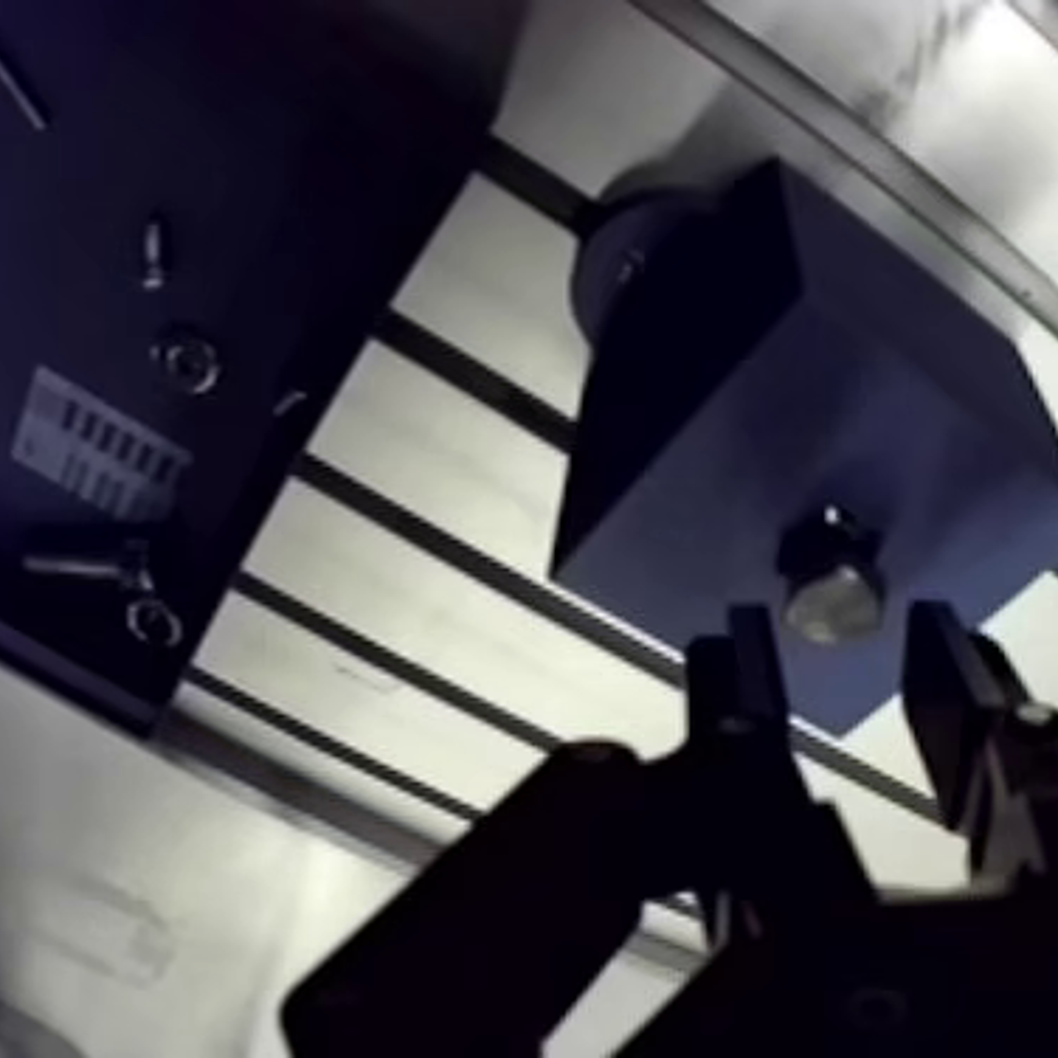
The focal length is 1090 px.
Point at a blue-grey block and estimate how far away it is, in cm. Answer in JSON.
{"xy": [803, 386], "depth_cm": 17.5}
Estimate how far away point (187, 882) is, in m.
0.387
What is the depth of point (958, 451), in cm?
18.1
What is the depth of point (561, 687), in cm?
32.2
